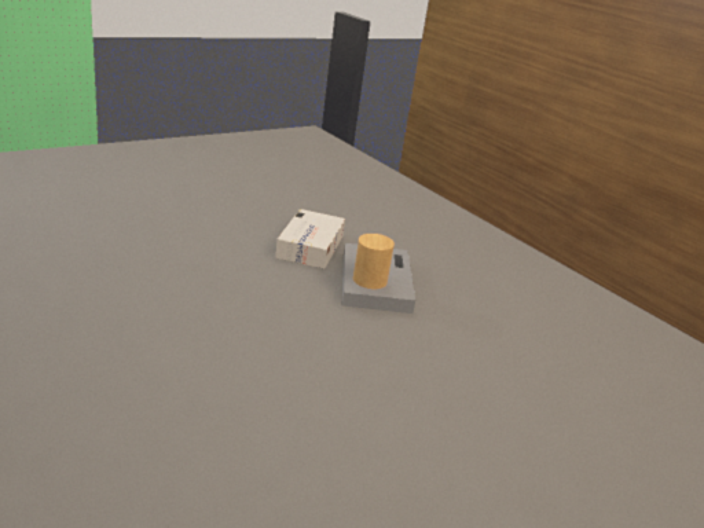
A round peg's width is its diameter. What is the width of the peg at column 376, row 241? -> About 3.9 centimeters
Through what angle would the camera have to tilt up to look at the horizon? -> About 28 deg
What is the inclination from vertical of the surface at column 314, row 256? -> About 0 deg
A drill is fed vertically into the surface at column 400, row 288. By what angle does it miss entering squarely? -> About 0 deg
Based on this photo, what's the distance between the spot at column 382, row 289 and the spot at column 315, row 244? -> About 10.6 centimeters
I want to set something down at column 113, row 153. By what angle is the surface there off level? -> About 0 deg
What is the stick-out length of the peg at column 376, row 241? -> About 4.8 centimeters
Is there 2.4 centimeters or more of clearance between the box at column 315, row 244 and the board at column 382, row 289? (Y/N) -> N
